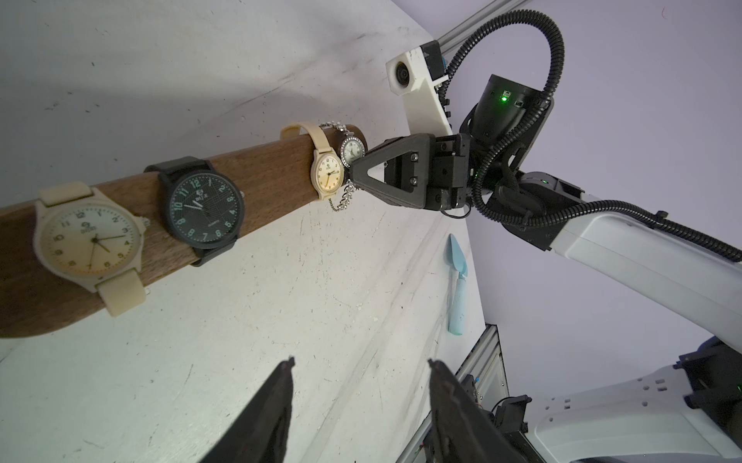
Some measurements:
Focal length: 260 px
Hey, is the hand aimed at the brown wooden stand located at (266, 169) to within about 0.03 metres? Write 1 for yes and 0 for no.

0

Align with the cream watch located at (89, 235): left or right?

left

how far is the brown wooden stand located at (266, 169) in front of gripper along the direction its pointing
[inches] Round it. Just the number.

4

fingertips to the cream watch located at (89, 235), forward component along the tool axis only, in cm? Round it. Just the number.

3

